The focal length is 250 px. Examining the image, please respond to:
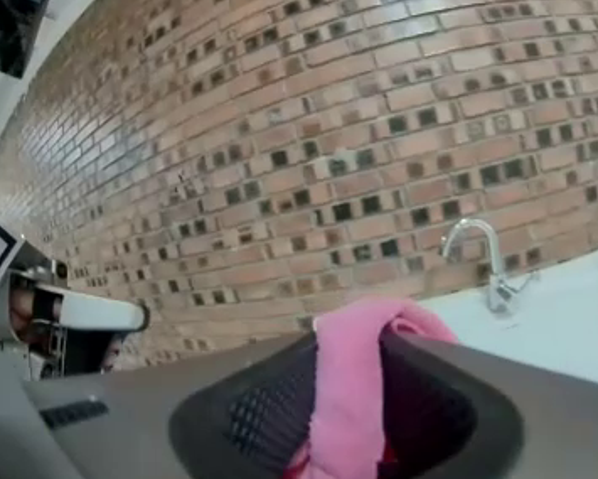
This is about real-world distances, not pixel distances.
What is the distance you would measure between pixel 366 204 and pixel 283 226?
0.239 m

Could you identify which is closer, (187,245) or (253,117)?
(253,117)

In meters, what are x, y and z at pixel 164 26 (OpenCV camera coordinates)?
(-0.529, -0.735, 0.706)

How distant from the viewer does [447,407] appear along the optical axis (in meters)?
0.063

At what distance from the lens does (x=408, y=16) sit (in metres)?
0.463

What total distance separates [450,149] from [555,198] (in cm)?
32.9

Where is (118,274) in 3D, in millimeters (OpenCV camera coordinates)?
(-791, 167, 1051)

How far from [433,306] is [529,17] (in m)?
0.851

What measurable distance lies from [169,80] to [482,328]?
3.888 feet

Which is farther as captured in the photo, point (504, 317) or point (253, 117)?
point (253, 117)

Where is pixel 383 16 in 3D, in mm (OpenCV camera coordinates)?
(197, -578, 485)

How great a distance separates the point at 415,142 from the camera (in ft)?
1.802

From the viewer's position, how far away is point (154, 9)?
706 mm

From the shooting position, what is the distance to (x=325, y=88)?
58.8cm

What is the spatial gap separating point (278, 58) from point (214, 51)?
231 millimetres

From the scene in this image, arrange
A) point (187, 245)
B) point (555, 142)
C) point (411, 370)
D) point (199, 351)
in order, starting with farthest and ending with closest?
point (199, 351) > point (187, 245) > point (555, 142) > point (411, 370)

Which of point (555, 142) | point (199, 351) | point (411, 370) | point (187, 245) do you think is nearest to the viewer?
point (411, 370)

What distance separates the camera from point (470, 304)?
1.874ft

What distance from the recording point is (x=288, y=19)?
0.568 metres

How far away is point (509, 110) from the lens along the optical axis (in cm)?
44.4

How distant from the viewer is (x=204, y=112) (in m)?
0.723

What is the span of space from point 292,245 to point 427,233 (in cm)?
36.9

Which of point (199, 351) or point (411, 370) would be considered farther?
point (199, 351)
